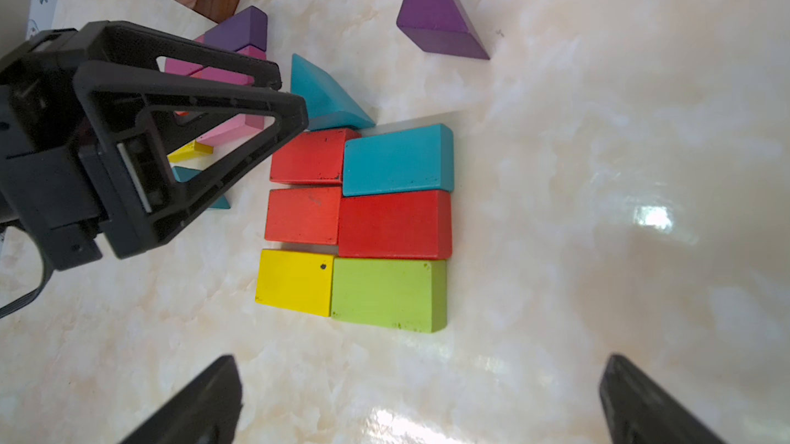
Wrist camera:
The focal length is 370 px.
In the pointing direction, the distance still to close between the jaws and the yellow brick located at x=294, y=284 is 9.9 centimetres.
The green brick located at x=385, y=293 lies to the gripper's left.
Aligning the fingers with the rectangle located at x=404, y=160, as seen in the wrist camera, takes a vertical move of 0.9 centimetres up.
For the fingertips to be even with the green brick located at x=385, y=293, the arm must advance 7.4 centimetres.
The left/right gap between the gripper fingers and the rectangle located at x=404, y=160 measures 0.9 centimetres left.
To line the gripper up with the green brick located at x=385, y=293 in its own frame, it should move 1.8 centimetres left and 4.2 centimetres down.
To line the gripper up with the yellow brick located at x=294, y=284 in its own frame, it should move 7.3 centimetres left and 6.0 centimetres down.
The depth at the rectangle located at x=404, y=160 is 18.7 centimetres.
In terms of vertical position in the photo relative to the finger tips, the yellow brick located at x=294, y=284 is further up.
